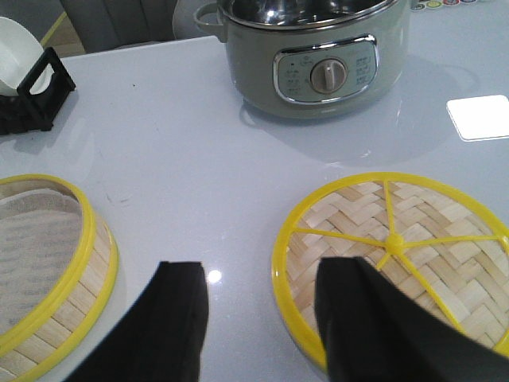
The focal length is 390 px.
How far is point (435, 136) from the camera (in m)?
0.482
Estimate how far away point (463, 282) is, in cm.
32.1
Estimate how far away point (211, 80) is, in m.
0.647
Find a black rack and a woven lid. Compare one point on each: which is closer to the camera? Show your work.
Black rack: at (25, 111), depth ≈ 61.4 cm
Woven lid: at (437, 243), depth ≈ 34.4 cm
Compare the depths: 34.4 < 61.4
Closer to the camera: woven lid
